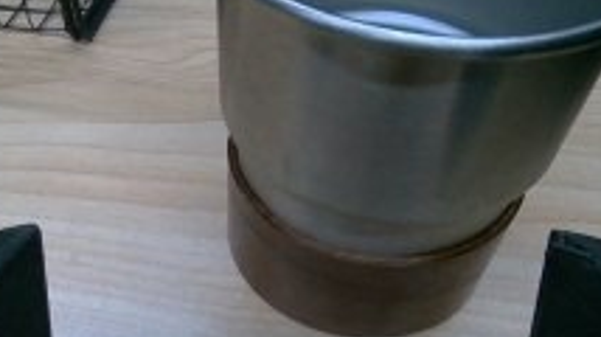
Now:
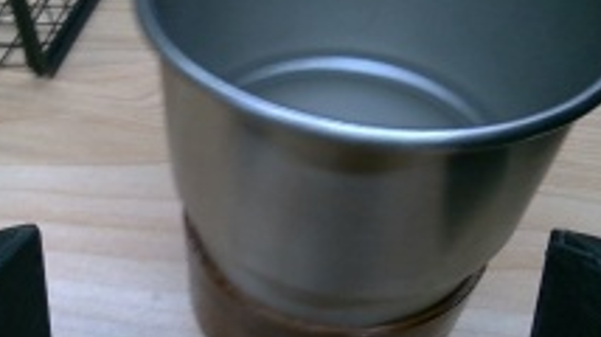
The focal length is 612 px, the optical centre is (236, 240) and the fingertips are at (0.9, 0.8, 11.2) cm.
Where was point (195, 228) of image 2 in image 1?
[240, 167]
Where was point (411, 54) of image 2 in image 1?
[448, 7]
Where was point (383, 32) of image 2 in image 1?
out of view
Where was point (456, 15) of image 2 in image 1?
out of view
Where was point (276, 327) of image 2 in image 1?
[320, 257]
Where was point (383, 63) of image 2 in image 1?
[420, 16]
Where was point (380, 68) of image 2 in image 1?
[418, 21]
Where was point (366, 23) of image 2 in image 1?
out of view
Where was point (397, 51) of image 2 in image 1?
[434, 4]
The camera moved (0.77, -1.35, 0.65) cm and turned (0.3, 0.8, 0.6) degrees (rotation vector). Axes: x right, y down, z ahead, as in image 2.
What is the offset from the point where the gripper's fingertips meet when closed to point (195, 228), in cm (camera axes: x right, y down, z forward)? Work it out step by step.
Match in image 1: (240, 167)
Lens distortion: small
Corrected for the turn = (240, 167) rotated by (-0.3, -0.8, -0.6) degrees = (231, 170)
Disparity in y = 170 - 228 = -58 px
Pixels from centre = 170 - 240 = -70 px
Depth = (focal length * move down - pixels from centre * move ahead) / disparity = (612 * (-1.35) - (-70) * 0.65) / (-58) = (-826.2 - (-45.5)) / (-58) = -780.7 / (-58) = 13.5 cm
Right of the camera = (x - centre x) * depth / focal length = (195 - 236) * 13.5 / 612 = -0.9 cm
Down from the camera = (y - centre y) * depth / focal length = (228 - 240) * 13.5 / 612 = -0.3 cm
From the fingertips = (right, down, depth) - fingertips = (-0.9, -0.3, 13.5) - (0.9, 0.8, 11.2) = (-1.8, -1.1, 2.3) cm
Would closing now pinch that exact spot? no
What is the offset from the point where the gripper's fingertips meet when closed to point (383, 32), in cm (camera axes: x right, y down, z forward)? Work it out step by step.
Match in image 1: out of view, so can't triangulate
Depth ≈ 13.9 cm
Right of the camera = (x - centre x) * depth / focal length = (383 - 236) * 13.9 / 612 = 3.3 cm
Down from the camera = (y - centre y) * depth / focal length = (32 - 240) * 13.9 / 612 = -4.7 cm
From the fingertips = (right, down, depth) - fingertips = (3.3, -4.7, 13.9) - (0.9, 0.8, 11.2) = (2.4, -5.5, 2.7) cm
Would closing now pinch that exact spot? no
